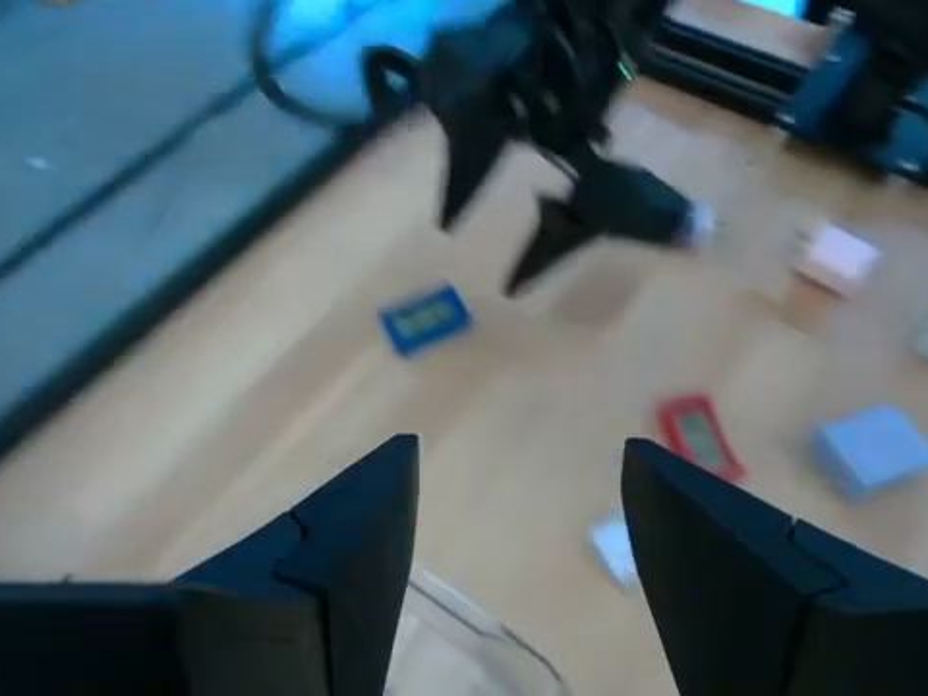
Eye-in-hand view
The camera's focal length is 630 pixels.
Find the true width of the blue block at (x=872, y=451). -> About 6.2 cm.
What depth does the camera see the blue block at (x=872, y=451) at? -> About 39.6 cm.
